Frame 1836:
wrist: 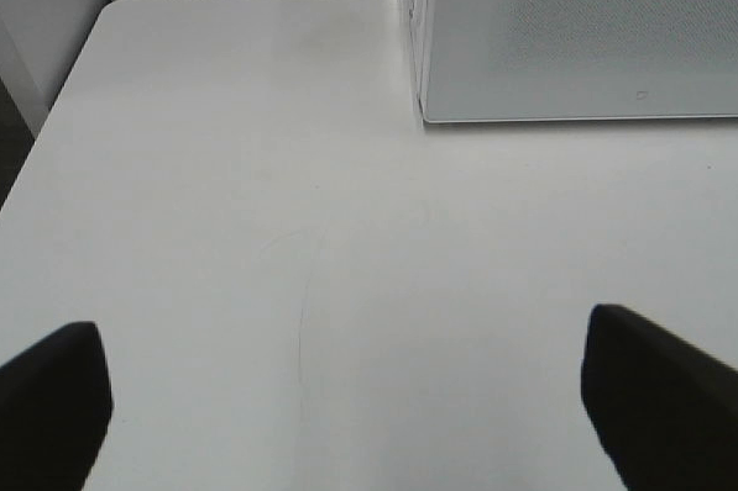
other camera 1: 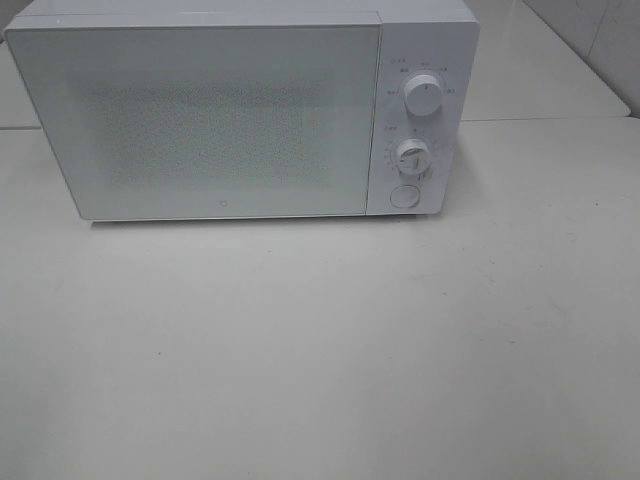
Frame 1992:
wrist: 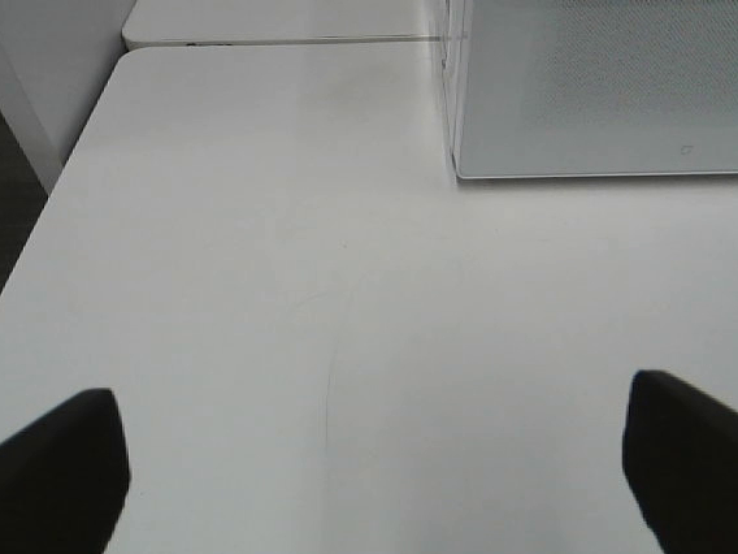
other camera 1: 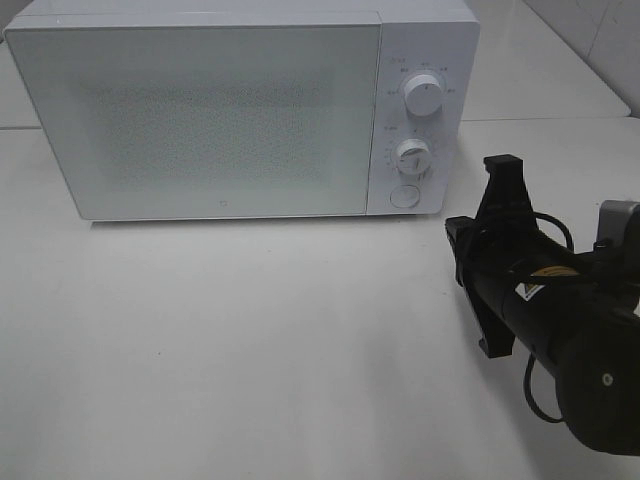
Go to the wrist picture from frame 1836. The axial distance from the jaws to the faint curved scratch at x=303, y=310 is 27.7 centimeters.
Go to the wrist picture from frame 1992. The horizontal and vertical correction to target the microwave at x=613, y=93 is 17.9 centimeters right and 3.5 centimeters up.
